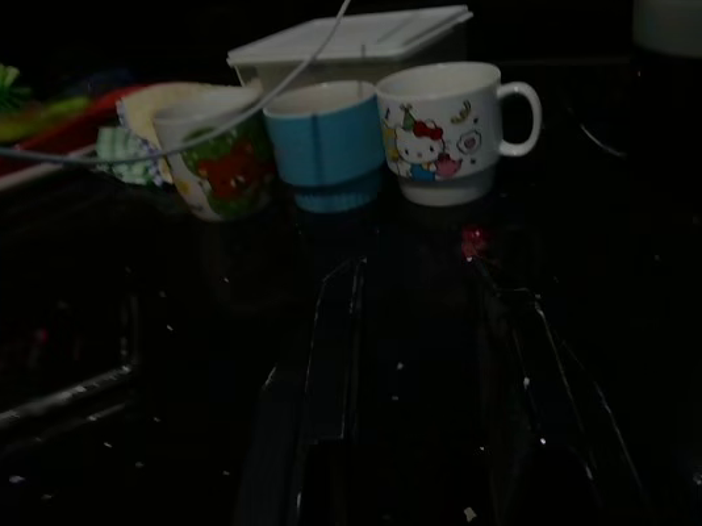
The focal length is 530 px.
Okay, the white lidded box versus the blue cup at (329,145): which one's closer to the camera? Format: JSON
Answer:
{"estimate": "blue cup"}
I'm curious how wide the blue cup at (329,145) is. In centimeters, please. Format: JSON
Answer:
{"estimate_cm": 7.8}
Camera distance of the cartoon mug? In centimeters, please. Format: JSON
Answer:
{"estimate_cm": 33.6}
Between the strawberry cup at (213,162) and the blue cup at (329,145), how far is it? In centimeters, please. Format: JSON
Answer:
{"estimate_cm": 8.9}
